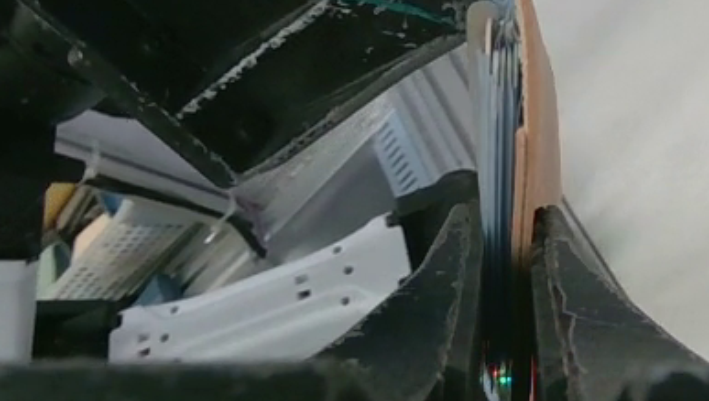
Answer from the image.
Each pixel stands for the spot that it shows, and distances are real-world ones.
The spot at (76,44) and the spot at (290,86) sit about 4.5 centimeters from each other.
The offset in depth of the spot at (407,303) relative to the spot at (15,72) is -18.0 centimeters.
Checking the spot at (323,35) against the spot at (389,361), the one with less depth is the spot at (389,361).
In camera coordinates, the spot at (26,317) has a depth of 40.2 centimeters.
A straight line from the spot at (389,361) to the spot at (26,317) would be 35.6 centimeters long.
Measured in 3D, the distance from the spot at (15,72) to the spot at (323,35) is 14.8 centimeters.
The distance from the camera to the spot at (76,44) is 18.0 centimeters.
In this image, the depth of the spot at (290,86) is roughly 18.3 centimeters.
